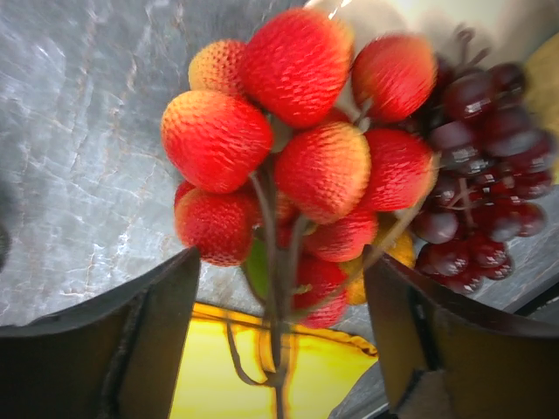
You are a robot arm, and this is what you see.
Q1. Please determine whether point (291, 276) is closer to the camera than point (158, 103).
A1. yes

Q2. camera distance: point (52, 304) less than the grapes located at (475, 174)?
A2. no

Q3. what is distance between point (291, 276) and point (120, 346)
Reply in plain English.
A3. The Euclidean distance from point (291, 276) to point (120, 346) measures 80 millimeters.

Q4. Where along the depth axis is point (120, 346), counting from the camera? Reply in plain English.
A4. The camera is separated from point (120, 346) by 78 millimeters.

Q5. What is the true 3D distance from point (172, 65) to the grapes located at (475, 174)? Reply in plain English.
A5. The distance separating point (172, 65) and the grapes located at (475, 174) is roughly 162 millimeters.

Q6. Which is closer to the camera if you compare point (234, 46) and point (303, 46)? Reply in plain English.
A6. Of point (234, 46) and point (303, 46), the camera is closer to point (303, 46).

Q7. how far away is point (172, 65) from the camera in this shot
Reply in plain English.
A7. Measured from the camera, point (172, 65) is 174 millimeters away.

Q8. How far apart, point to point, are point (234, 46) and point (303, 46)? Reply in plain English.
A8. The distance separating point (234, 46) and point (303, 46) is roughly 37 millimeters.

